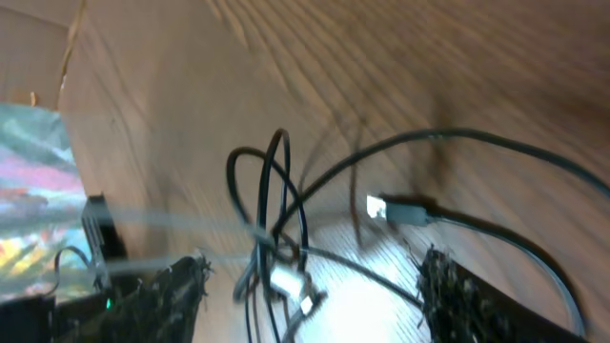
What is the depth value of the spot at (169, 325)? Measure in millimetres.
Approximately 83 mm.
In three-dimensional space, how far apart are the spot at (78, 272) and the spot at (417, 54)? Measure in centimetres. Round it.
Approximately 56 cm.
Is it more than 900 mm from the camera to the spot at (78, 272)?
No.
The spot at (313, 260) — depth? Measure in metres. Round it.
Approximately 0.26 m.
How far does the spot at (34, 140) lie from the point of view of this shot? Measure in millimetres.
Approximately 778 mm.
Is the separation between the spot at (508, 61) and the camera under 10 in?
Yes.
